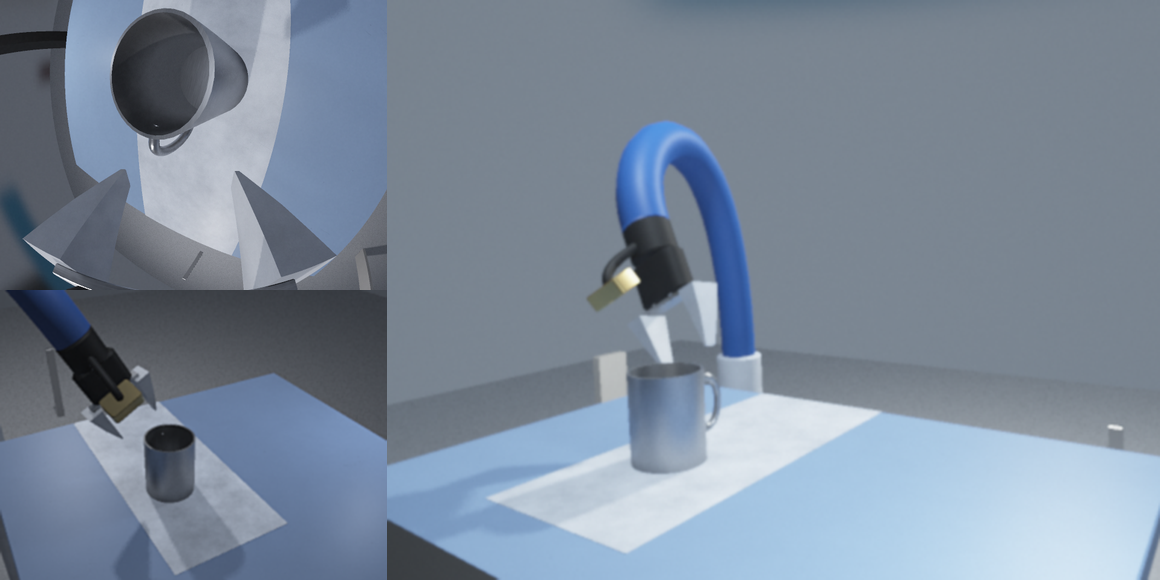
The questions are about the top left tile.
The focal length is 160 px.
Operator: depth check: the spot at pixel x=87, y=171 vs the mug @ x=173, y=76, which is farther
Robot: spot at pixel x=87, y=171
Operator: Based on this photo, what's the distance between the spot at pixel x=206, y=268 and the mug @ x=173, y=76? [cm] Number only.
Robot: 254
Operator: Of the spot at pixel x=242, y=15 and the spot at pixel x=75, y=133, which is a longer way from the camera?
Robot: spot at pixel x=75, y=133
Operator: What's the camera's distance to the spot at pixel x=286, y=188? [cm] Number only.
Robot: 19
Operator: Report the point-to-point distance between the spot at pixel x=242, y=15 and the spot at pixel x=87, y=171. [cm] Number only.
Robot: 57
